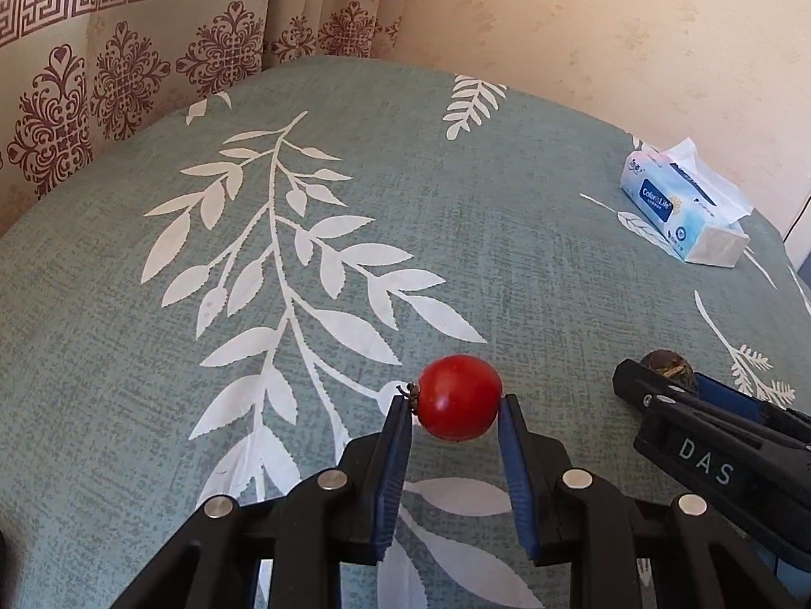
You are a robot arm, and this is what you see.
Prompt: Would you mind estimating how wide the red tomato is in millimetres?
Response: 27mm

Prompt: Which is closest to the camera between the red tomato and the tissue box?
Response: the red tomato

